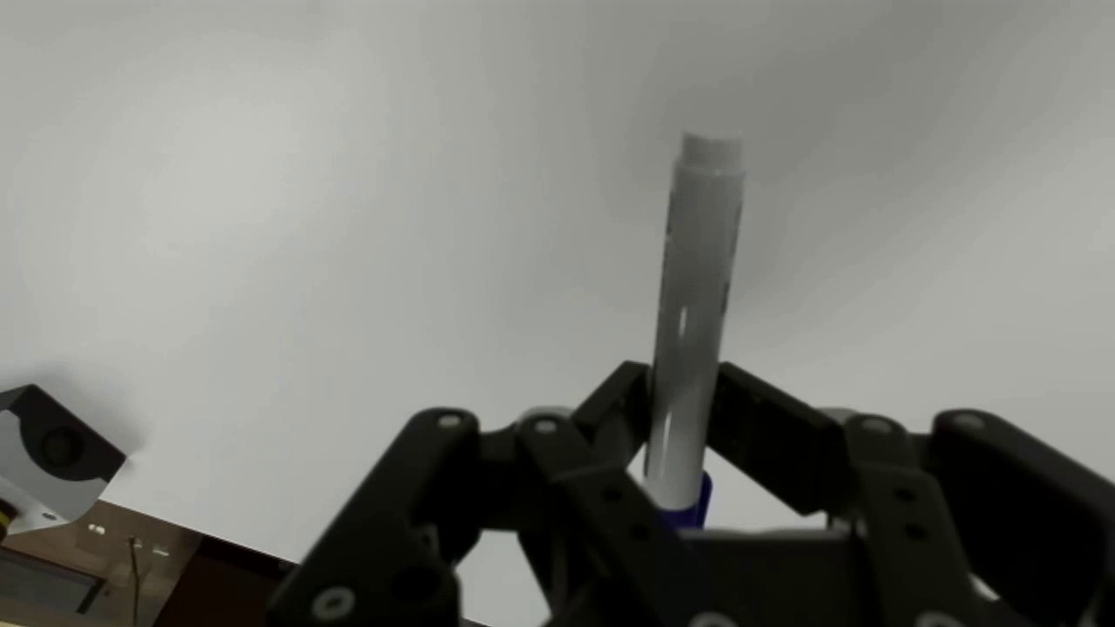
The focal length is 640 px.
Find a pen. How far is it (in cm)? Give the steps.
Position in the image: (692, 323)
Edge pixels: (656, 325), (722, 334)
Span in the image = sqrt((722 - 656)**2 + (334 - 325)**2) = 67 px
Real span ~ 1.6 cm
Depth = focal length * real span / span in the image = 640 * 1.6 / 67 = 15.3 cm
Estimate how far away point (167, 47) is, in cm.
26.1
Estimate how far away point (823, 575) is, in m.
0.087
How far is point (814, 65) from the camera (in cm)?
24.8
